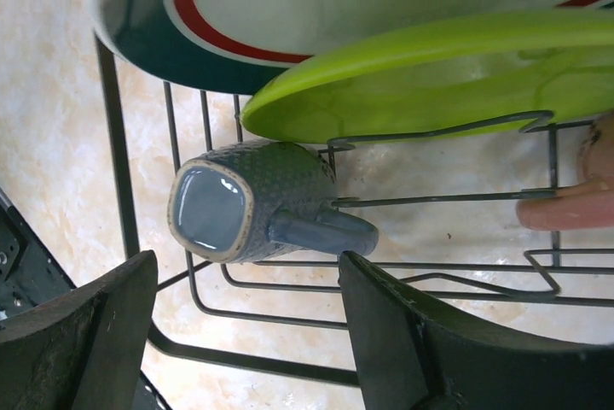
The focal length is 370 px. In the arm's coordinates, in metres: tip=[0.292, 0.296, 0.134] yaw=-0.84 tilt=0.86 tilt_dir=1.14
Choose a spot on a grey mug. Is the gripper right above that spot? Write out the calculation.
Grey mug: pixel (251, 213)
Spot straight below the gripper: (261, 252)
Error right in the picture ≈ 0.000 m
Error up in the picture ≈ 0.018 m
Picture right, in the arm's axes = (cos(yaw), sin(yaw)) = (cos(-0.84), sin(-0.84)) = (0.667, -0.745)
Picture up, in the arm's axes = (-sin(yaw), cos(yaw)) = (0.745, 0.667)
Move = error right * picture right + error up * picture up = 0.000 * (0.667, -0.745) + 0.018 * (0.745, 0.667) = (0.013, 0.012) m
Goal = tip + move = (0.292, 0.296) + (0.013, 0.012) = (0.305, 0.308) m
Length of the move = sqrt(0.013^2 + 0.012^2) = 0.018 m
Lined up (within 0.02 m)? 0.018 < 0.02, so yes
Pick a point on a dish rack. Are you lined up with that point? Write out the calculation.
Dish rack: pixel (498, 294)
Spot straight below the gripper: (261, 252)
Error right in the picture ≈ 0.106 m
Error up in the picture ≈ -0.037 m
Picture right, in the arm's axes = (cos(yaw), sin(yaw)) = (cos(-0.84), sin(-0.84)) = (0.667, -0.745)
Picture up, in the arm's axes = (-sin(yaw), cos(yaw)) = (0.745, 0.667)
Move = error right * picture right + error up * picture up = 0.106 * (0.667, -0.745) + (-0.037) * (0.745, 0.667) = (0.043, -0.104) m
Goal = tip + move = (0.292, 0.296) + (0.043, -0.104) = (0.335, 0.192) m
Length of the move = sqrt(0.043^2 + (-0.104)^2) = 0.113 m
Lined up (within 0.02 m)? 0.113 >= 0.02, so no
